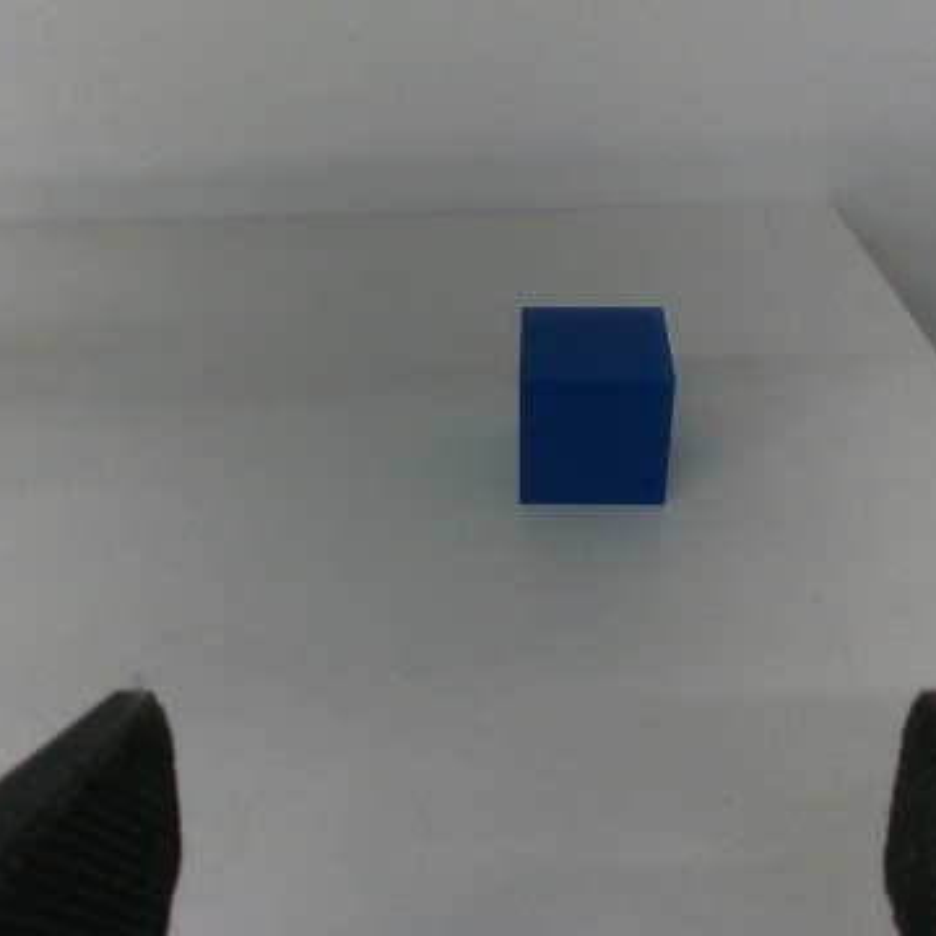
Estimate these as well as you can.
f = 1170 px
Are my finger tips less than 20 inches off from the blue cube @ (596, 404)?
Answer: Yep
